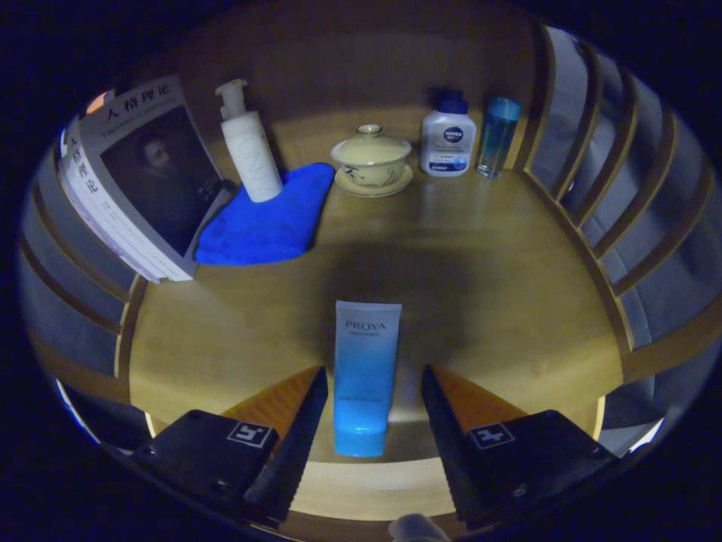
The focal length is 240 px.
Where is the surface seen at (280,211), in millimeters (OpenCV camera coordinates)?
(-82, -69, 230)

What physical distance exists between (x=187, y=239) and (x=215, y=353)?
14.4 cm

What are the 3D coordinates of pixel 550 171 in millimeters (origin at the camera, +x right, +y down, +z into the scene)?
(224, -141, 198)

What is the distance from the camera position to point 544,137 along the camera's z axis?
18.1 cm

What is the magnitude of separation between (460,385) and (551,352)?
3.88 inches

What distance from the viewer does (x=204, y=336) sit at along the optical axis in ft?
0.58

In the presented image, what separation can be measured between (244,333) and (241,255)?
86mm

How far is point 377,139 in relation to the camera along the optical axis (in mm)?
202

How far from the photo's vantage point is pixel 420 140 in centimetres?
23.8

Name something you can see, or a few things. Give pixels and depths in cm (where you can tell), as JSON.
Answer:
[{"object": "wooden countertop", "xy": [494, 301], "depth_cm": 16.7}, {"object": "folded blue cloth", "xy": [265, 218], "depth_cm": 22.7}, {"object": "white pump bottle", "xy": [251, 147], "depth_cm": 20.4}, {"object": "light blue tube", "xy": [365, 376], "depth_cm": 11.2}, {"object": "saucer", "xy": [374, 191], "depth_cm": 23.8}, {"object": "paler wooden strip", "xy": [374, 482]}]

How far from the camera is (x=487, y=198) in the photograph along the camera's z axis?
0.24m

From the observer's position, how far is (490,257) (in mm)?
190

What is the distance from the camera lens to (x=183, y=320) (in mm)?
189

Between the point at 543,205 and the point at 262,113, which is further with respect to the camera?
the point at 543,205

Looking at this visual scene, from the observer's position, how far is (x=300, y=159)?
268mm

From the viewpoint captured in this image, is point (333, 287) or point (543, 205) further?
point (543, 205)

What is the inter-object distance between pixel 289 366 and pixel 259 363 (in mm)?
26

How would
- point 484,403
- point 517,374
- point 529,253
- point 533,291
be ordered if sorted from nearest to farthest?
point 484,403 < point 517,374 < point 533,291 < point 529,253
